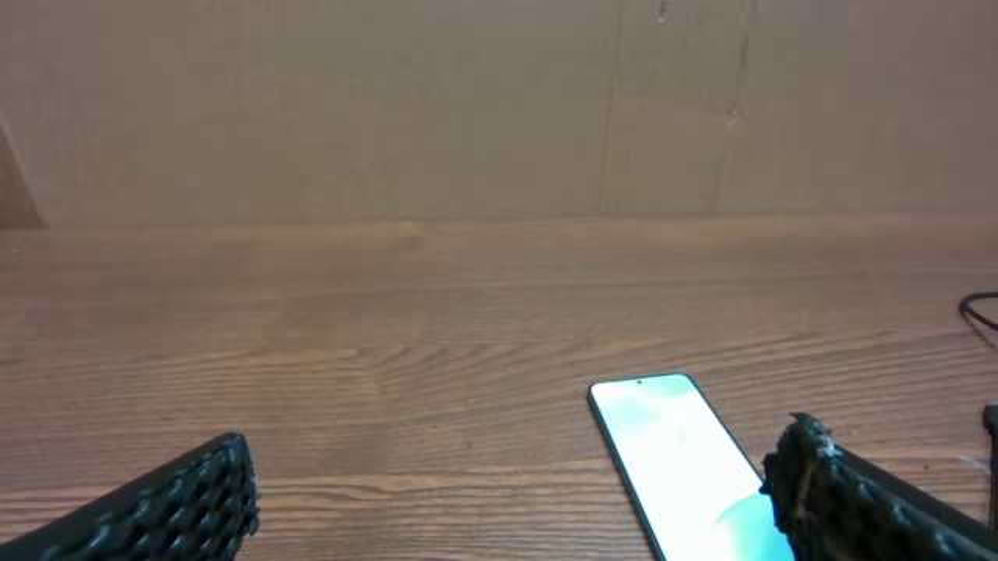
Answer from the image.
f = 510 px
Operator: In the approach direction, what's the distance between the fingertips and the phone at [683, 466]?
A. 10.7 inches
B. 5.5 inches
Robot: B.
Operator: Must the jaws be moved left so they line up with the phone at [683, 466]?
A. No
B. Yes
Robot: A.
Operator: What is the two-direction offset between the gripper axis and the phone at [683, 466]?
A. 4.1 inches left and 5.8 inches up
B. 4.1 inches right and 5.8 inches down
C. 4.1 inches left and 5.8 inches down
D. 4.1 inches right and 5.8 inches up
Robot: B.
